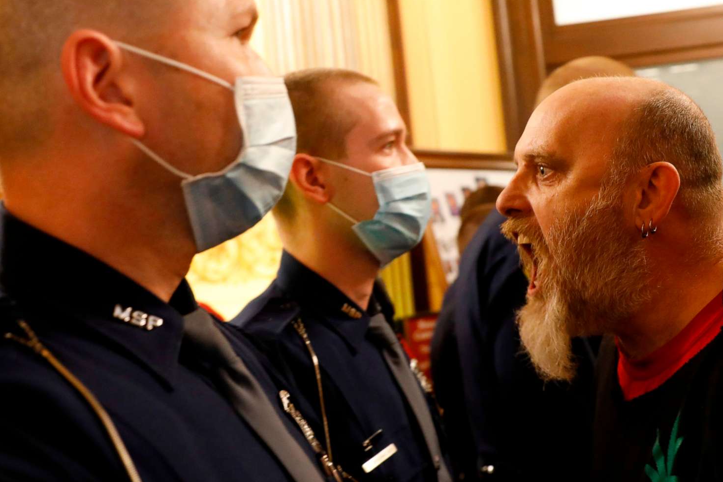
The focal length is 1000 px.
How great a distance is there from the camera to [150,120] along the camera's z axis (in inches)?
50.9

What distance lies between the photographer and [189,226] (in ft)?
4.38

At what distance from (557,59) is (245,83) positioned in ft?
19.1

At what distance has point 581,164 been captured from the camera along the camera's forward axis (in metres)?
2.01

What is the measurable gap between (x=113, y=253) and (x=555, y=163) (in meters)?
1.07

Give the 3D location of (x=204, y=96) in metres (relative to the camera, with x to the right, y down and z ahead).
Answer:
(-0.21, -0.19, 1.35)

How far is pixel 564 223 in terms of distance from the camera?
202cm

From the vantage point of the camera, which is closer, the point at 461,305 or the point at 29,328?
the point at 29,328

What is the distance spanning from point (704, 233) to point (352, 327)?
78cm

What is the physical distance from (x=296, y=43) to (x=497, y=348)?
332 centimetres

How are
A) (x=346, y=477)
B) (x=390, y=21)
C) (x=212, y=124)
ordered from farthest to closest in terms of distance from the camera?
(x=390, y=21), (x=346, y=477), (x=212, y=124)

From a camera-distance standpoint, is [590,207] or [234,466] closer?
[234,466]

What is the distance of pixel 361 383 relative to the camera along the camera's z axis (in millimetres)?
2130

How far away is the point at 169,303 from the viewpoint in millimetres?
1338

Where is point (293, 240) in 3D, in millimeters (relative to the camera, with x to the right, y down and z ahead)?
(-165, -2, 2430)

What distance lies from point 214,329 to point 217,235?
0.14 meters

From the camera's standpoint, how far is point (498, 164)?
5352mm

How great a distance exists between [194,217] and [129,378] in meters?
0.25

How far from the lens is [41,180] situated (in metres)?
1.24

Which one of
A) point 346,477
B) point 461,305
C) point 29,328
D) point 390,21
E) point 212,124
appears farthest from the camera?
point 390,21

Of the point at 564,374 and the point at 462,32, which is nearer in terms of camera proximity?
the point at 564,374

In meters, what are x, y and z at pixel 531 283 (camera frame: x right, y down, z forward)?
(0.38, 0.09, 2.21)

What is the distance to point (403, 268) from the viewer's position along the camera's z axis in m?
4.98
